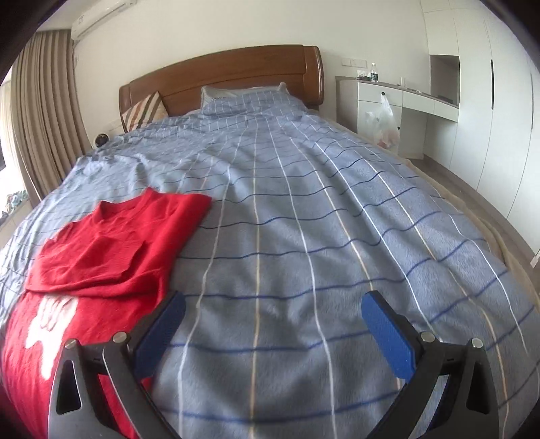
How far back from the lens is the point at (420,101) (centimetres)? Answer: Approx. 112.5 cm
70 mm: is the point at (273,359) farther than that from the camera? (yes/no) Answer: Yes
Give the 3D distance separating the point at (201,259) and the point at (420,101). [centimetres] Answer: Approx. 191.4 cm
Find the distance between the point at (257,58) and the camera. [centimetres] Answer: Approx. 121.6 cm
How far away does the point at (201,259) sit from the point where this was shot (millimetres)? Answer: Approx. 200 mm
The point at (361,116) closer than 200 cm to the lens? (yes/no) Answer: Yes
